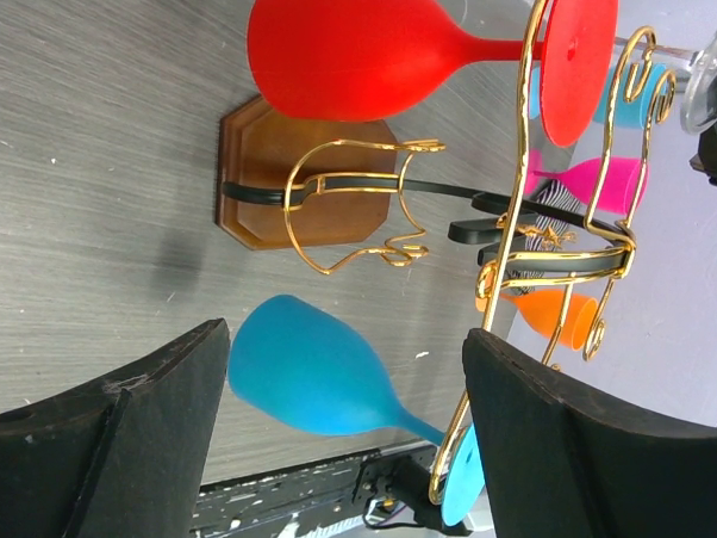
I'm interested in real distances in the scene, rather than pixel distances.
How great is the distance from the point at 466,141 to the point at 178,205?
40.6cm

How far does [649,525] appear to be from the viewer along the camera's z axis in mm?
61

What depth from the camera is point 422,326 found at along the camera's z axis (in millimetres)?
688

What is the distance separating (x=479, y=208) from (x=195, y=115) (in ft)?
0.840

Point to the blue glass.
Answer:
(310, 376)

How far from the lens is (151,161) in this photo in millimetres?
354

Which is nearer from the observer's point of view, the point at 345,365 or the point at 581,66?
the point at 581,66

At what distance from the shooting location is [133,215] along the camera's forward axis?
1.168 ft

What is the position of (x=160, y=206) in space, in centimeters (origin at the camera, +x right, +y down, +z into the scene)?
(-15.8, -4.9, 36.8)

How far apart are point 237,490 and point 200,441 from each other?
456mm

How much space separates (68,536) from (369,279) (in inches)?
20.12

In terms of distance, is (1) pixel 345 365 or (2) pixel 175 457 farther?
(1) pixel 345 365

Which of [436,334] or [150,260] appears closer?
[150,260]

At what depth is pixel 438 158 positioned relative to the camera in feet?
1.975

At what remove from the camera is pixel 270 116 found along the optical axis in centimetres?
39.8

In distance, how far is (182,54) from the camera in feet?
1.141

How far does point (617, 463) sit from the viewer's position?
0.064 m

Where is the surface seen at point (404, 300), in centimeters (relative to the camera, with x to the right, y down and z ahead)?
(6.2, 4.2, 63.8)
